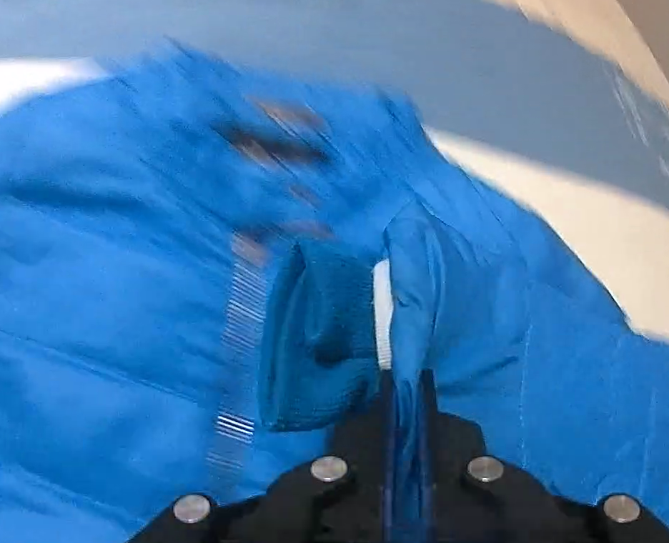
Depth-wise, the spot at pixel [77, 133] or the spot at pixel [619, 157]: which comes first? Going with the spot at pixel [77, 133].
How far is the spot at pixel [206, 296] from the spot at pixel [248, 332]? Roughly 1.1 inches in a straight line.
Do you think the spot at pixel [316, 97] or the spot at pixel [186, 428] is closer to the camera? The spot at pixel [186, 428] is nearer the lens.
What's the as-the-crow-flies distance from the spot at pixel [308, 354] to the spot at pixel [619, 157]? Just about 17.2 inches.
